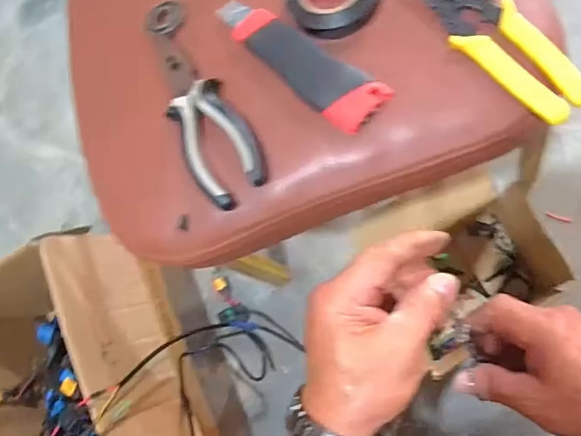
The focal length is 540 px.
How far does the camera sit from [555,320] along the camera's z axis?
0.979 ft

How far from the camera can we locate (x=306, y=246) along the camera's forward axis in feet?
2.611

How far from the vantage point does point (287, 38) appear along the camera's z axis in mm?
382

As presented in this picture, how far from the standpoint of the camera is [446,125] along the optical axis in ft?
1.142

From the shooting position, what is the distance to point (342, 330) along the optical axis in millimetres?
295

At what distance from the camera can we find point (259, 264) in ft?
2.644

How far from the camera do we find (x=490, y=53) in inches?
12.93

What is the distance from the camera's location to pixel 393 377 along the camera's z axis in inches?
11.35
